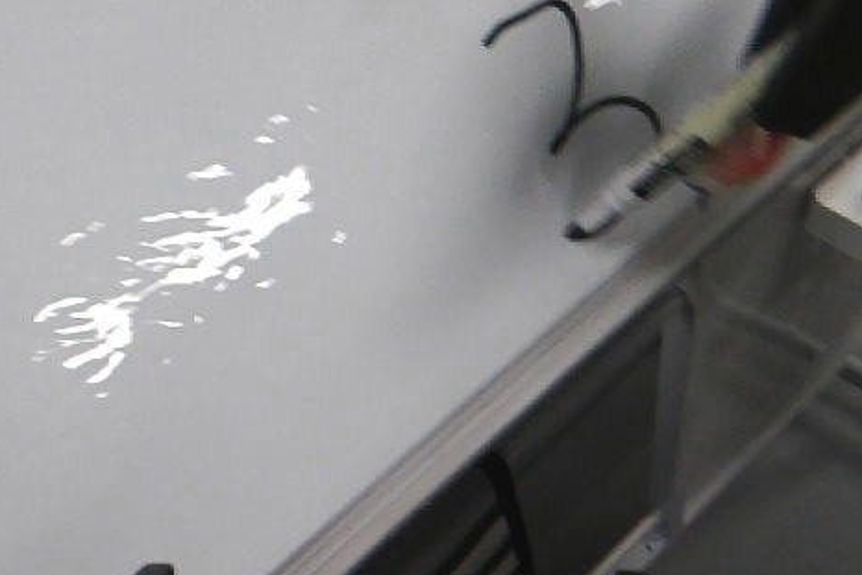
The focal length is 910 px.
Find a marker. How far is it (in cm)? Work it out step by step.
Pixel: (720, 113)
Opposite edges: (577, 239), (775, 67)
Span in the image = √((775 - 577)² + (239 - 67)²) = 262 px
Actual span ≈ 9.0 cm
Distance = focal length × actual span / span in the image = 910 × 9.0 / 262 = 31.3 cm
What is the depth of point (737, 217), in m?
0.36
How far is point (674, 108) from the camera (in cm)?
35.1
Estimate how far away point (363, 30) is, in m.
0.29
